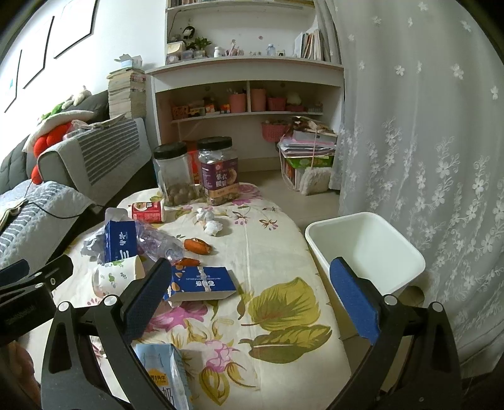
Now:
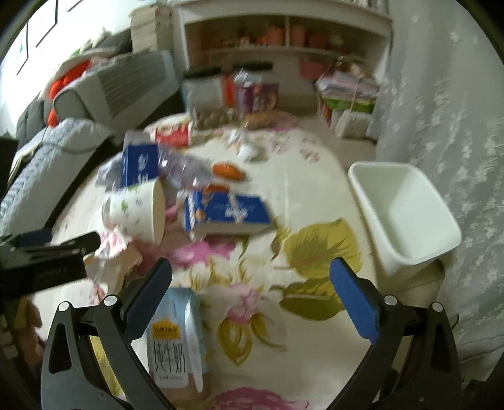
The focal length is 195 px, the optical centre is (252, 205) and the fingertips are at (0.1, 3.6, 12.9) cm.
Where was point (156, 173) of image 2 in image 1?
[136, 249]
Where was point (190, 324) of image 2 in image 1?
[175, 372]
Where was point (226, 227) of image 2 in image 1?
[198, 295]
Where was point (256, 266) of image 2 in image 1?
[226, 326]
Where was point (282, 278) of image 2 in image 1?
[249, 333]
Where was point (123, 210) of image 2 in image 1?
[111, 282]
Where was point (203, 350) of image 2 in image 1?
[188, 393]
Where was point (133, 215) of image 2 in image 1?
[119, 286]
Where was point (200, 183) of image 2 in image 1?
[173, 258]
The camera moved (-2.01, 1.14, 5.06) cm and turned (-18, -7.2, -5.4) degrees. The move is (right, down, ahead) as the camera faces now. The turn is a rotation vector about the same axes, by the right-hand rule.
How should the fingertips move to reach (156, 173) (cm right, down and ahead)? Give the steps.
In image 1: (136, 249)
Lens distortion: too large to triangulate
Depth by eye ≈ 28.3 cm
Right of the camera ≈ -15.4 cm
Down from the camera ≈ -5.1 cm
Offset = (right, down, depth) - fingertips = (-15.4, -5.1, 28.3) - (0.1, 3.6, 12.9) = (-15.5, -8.7, 15.4) cm
Between the fingers? no
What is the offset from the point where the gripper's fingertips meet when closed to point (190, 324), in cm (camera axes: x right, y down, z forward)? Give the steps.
In image 1: (175, 372)
Lens distortion: too large to triangulate
Depth by eye ≈ 15.3 cm
Right of the camera ≈ -5.9 cm
Down from the camera ≈ 11.2 cm
Offset = (right, down, depth) - fingertips = (-5.9, 11.2, 15.3) - (0.1, 3.6, 12.9) = (-6.0, 7.6, 2.4) cm
Between the fingers? no
